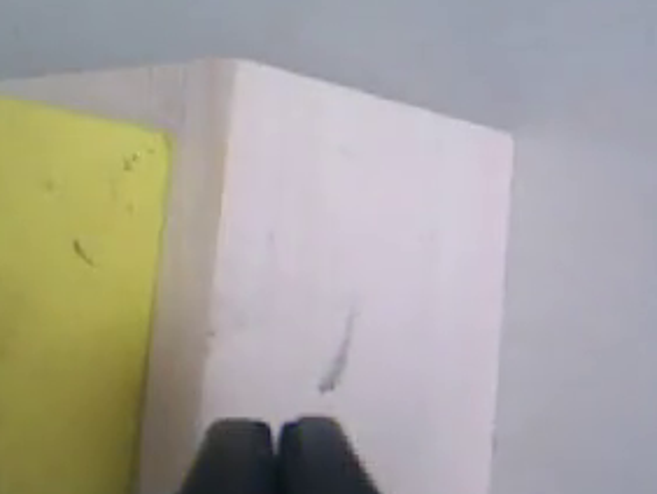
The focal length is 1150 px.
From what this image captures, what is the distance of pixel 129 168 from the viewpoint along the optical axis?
167 millimetres

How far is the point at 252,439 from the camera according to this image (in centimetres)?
11.0

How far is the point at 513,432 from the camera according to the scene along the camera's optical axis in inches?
8.65

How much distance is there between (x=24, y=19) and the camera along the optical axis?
339 millimetres

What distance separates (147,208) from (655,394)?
0.308 ft

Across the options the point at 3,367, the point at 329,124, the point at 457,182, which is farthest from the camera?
the point at 457,182

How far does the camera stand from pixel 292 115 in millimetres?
176

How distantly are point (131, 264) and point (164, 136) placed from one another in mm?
21

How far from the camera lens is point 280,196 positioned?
0.576 ft

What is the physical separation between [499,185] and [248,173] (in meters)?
0.068

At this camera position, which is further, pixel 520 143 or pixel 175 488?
pixel 520 143

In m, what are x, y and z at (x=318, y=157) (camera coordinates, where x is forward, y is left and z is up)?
(0.181, 0.002, 0.014)

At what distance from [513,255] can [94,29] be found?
151mm

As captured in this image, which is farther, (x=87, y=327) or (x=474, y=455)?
(x=474, y=455)

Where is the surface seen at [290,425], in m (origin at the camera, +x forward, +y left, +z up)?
(0.116, 0.004, -0.018)

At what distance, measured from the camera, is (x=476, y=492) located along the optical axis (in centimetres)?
22.0

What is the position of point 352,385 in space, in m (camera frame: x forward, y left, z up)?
(0.190, -0.004, -0.023)

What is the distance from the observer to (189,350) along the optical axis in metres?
0.168

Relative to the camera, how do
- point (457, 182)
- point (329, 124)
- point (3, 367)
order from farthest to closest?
point (457, 182) > point (329, 124) > point (3, 367)

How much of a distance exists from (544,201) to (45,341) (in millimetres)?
103

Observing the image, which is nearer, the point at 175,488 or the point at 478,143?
the point at 175,488

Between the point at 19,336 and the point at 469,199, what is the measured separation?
3.64 inches

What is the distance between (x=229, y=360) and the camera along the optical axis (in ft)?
0.556
